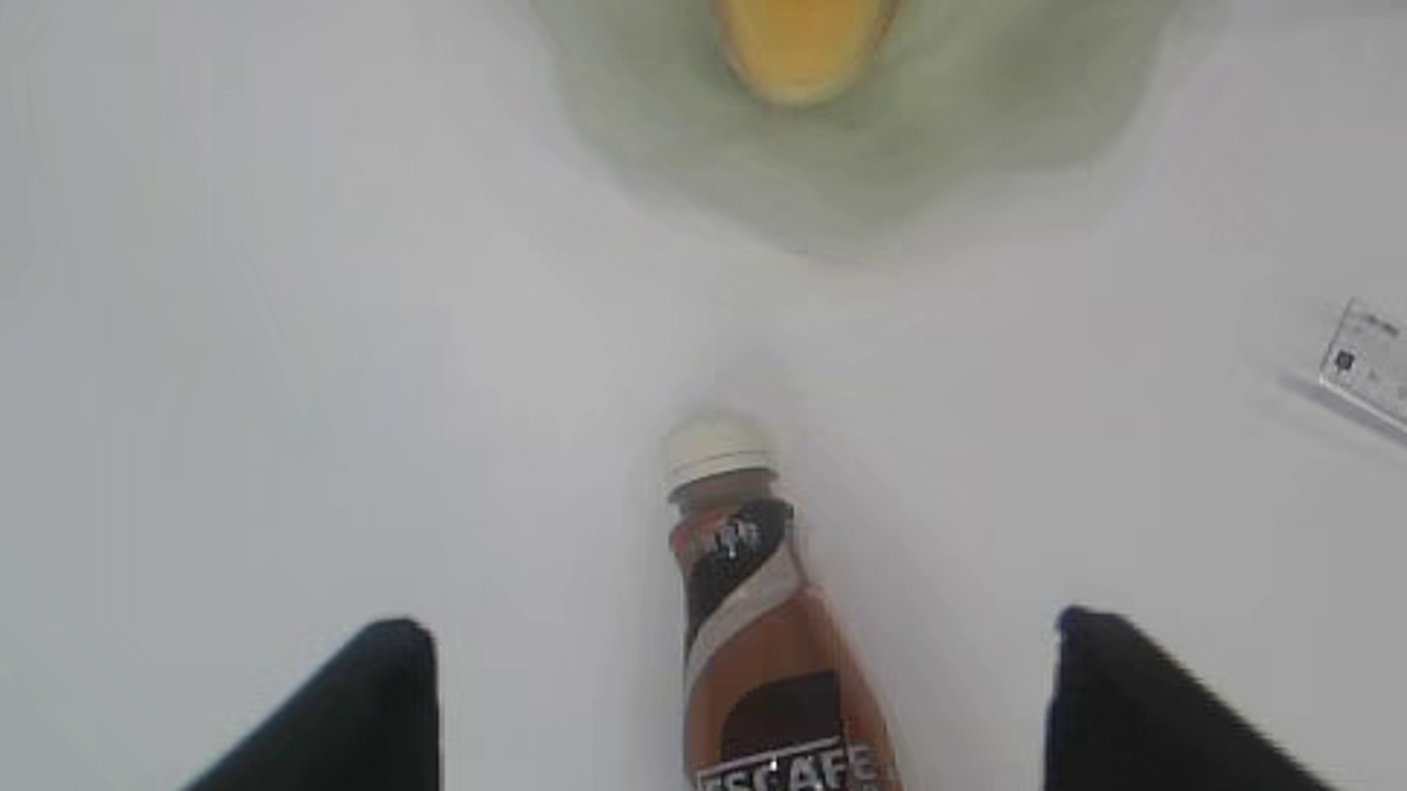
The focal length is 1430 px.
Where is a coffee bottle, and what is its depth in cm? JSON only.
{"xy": [789, 786], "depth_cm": 37.2}
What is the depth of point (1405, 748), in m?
0.426
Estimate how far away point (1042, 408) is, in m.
0.443
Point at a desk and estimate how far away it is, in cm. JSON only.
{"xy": [135, 274], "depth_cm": 45.6}
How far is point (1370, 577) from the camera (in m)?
0.434
